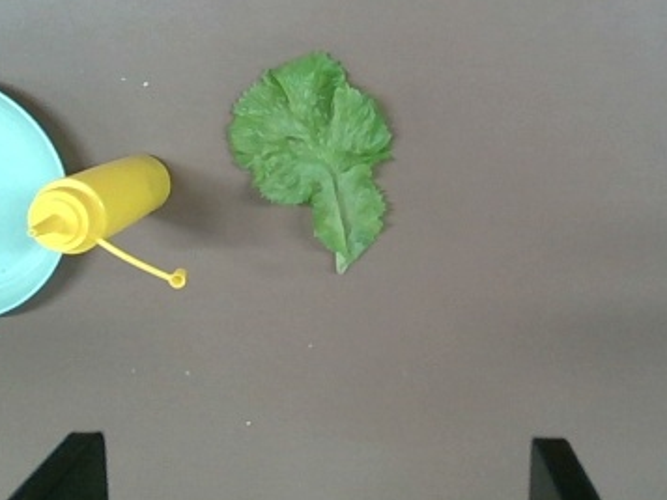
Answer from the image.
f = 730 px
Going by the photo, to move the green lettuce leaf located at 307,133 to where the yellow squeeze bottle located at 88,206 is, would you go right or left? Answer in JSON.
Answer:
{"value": "left"}
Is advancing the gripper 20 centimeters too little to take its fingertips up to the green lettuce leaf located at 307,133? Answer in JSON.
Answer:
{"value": true}
